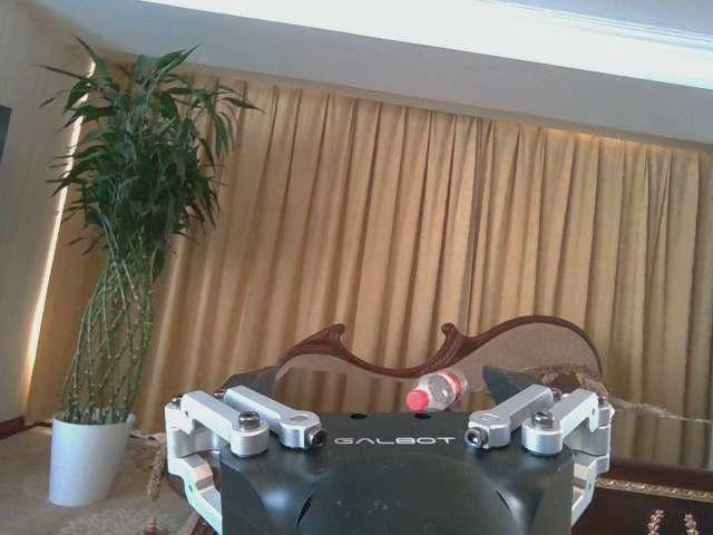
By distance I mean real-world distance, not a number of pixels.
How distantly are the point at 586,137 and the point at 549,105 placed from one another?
651 mm

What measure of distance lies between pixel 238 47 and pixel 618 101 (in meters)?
2.055

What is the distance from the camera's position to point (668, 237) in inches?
114.95

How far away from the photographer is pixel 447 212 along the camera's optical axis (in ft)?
9.236

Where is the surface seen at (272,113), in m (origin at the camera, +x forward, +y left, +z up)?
(2.825, 0.561, 1.033)

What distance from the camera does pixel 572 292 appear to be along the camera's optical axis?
2.832 meters

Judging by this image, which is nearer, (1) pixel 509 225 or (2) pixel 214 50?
(2) pixel 214 50

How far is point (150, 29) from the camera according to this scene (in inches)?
88.88

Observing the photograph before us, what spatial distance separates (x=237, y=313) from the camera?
2.733 metres

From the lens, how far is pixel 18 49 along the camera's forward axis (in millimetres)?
2231

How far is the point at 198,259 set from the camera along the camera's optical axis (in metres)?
2.722

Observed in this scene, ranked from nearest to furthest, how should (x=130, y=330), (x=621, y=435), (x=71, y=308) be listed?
(x=621, y=435) < (x=130, y=330) < (x=71, y=308)

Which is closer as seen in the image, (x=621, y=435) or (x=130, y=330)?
(x=621, y=435)

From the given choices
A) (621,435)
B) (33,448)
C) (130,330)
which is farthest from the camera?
(33,448)

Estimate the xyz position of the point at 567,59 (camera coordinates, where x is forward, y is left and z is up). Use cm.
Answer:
(207.9, -99.6, 102.0)

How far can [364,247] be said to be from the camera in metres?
2.779

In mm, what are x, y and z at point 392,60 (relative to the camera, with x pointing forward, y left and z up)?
(2240, -172, 1089)

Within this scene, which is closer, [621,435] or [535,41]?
[621,435]

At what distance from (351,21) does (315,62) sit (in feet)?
1.255

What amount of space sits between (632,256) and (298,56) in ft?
7.965

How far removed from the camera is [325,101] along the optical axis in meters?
2.851

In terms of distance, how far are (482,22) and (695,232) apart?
206.1 cm

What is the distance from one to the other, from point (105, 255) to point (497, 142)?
102.11 inches
